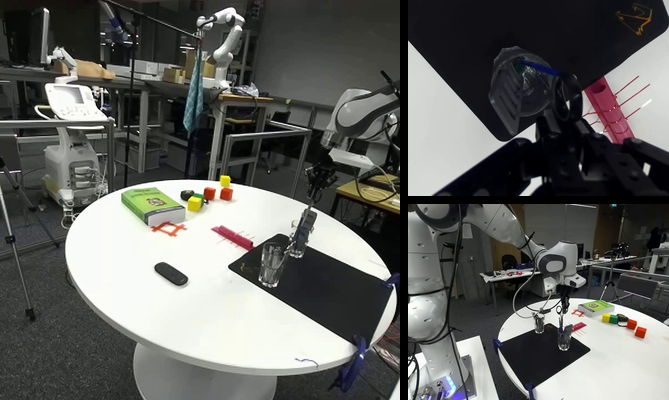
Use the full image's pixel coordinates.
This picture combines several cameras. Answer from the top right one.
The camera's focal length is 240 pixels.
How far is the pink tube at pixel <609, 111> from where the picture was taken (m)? 0.457 meters
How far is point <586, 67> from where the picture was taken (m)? 0.440 meters
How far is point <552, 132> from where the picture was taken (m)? 0.137 meters
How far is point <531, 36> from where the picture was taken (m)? 0.397 meters
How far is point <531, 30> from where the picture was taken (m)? 0.394 meters
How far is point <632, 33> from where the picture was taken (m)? 0.438 meters
